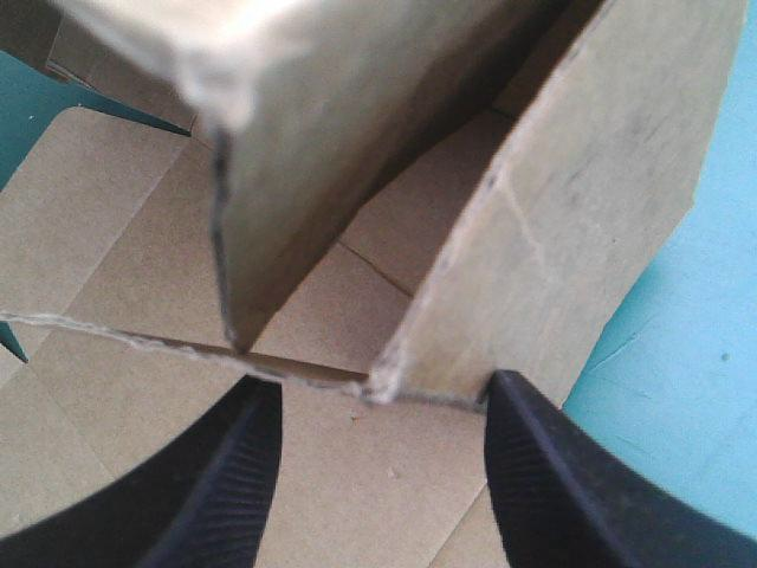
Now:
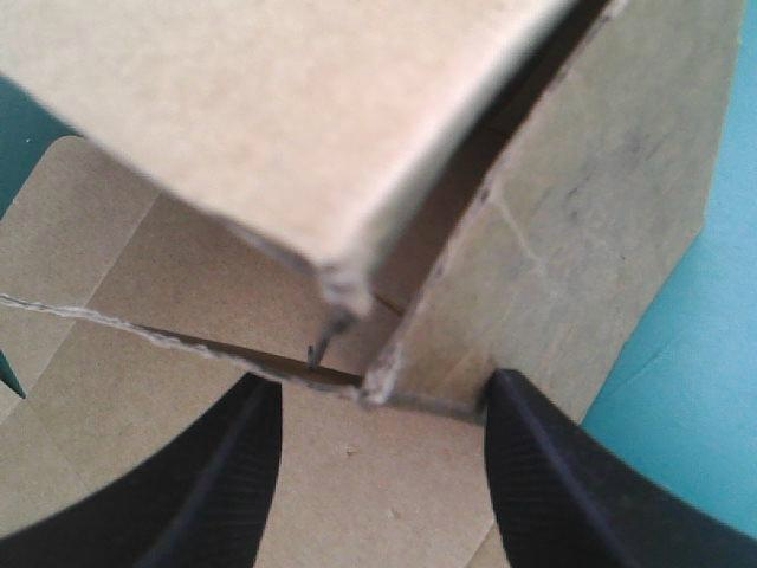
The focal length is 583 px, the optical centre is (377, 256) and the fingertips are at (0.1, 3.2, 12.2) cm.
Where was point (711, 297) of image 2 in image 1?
[679, 290]
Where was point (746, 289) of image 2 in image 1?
[708, 284]
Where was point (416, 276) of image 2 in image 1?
[420, 263]
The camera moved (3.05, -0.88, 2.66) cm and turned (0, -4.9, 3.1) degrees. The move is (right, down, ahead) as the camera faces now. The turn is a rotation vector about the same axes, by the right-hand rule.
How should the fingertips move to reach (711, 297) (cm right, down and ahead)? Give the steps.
Match in image 1: (679, 290)
Lens distortion: small
With the camera's turn undone = (679, 290) rotated by (0, 4.9, -3.1) degrees = (747, 273)
Parallax in x = 747 - 711 = 36 px
Pixels from centre = 747 - 377 = 370 px
Depth = (focal length * move right - pixels from centre * move ahead) / parallax = (583 * 3.05 - 370 * 2.66) / 36 = (1778.15 - 984.2) / 36 = 793.95 / 36 = 22.1 cm
Right of the camera ≈ 12.5 cm
Down from the camera ≈ 1.5 cm
Offset = (right, down, depth) - fingertips = (12.5, 1.5, 22.1) - (0.1, 3.2, 12.2) = (12.4, -1.7, 9.9) cm
Between the fingers? no
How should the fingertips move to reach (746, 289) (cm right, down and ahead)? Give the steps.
Match in image 1: (708, 284)
Lens distortion: small
With the camera's turn undone = (708, 284) rotated by (0, 4.9, -3.1) degrees = (779, 265)
Parallax in x = 779 - 746 = 33 px
Pixels from centre = 779 - 377 = 402 px
Depth = (focal length * move right - pixels from centre * move ahead) / parallax = (583 * 3.05 - 402 * 2.66) / 33 = (1778.15 - 1069.32) / 33 = 708.83 / 33 = 21.5 cm
Right of the camera = (x - centre x) * depth / focal length = (746 - 377) * 21.5 / 583 = 13.6 cm
Down from the camera = (y - centre y) * depth / focal length = (289 - 256) * 21.5 / 583 = 1.2 cm
Offset = (right, down, depth) - fingertips = (13.6, 1.2, 21.5) - (0.1, 3.2, 12.2) = (13.5, -2.0, 9.3) cm
Between the fingers? no
